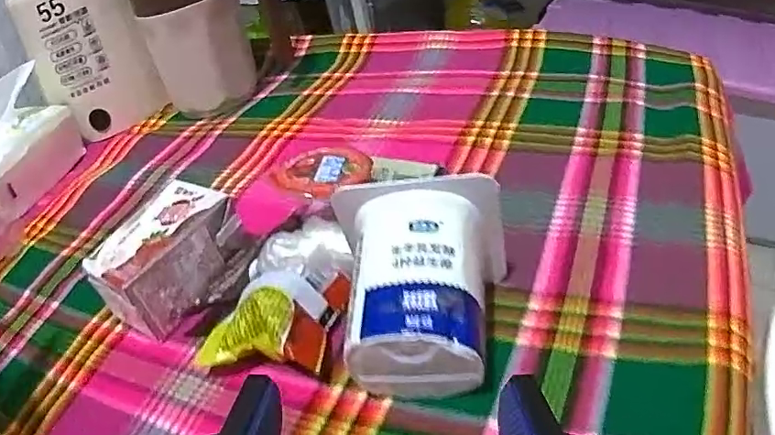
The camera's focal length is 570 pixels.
Answer right or left: where is the squat white yogurt tub at (418, 277) relative to the crinkly yellow wrapper in the photo?
=> right
Pick the squat white yogurt tub at (418, 277) as your reference: is the boxy pink carton at (161, 267) to the left or to the right in the frame?
=> left
Picture-wise, is the round red lid up or down from the squat white yogurt tub at (418, 277)?
=> up
The round red lid: which way does the boxy pink carton at (161, 267) have to move to get there, right or left?
=> right
Is the squat white yogurt tub at (418, 277) broader than 10 cm? True or false?
=> false
